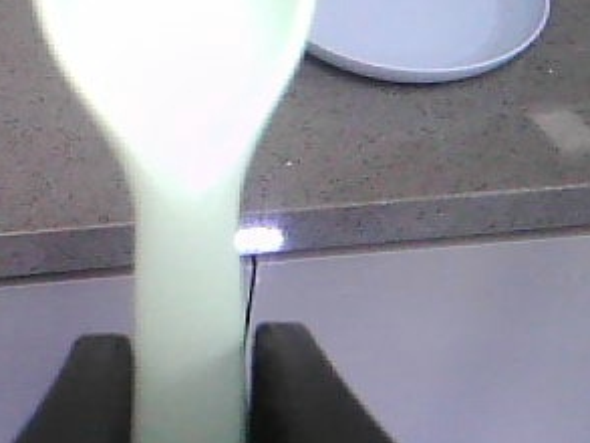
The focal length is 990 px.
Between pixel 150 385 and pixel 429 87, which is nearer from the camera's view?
pixel 150 385

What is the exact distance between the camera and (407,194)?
2.143 ft

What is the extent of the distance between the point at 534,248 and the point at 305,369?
64.1 centimetres

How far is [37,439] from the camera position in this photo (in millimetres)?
90

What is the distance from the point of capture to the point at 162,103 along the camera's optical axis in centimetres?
13.5

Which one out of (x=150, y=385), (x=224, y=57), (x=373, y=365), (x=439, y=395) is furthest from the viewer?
(x=439, y=395)

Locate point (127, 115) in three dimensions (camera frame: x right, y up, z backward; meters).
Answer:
(-0.022, 0.014, -0.132)

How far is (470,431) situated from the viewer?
3.008 ft

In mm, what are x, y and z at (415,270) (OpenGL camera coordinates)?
(85, -34, -719)

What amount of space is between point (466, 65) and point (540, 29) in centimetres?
6.0

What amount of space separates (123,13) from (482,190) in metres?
0.541

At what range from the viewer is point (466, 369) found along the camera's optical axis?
0.835 meters

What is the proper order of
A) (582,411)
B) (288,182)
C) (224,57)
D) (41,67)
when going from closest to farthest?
(224,57) < (288,182) < (41,67) < (582,411)

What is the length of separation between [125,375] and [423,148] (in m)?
0.593

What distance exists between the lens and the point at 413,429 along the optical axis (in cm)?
89.6

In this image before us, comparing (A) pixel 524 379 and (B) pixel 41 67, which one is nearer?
(B) pixel 41 67

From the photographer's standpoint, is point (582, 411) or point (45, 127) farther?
point (582, 411)

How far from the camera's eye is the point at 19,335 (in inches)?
26.58

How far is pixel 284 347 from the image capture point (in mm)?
112

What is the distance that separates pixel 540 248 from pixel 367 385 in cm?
18.7

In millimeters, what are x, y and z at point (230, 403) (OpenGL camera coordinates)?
(-7, -20, -112)

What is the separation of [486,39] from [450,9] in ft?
0.142

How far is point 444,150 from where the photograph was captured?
68.5 cm
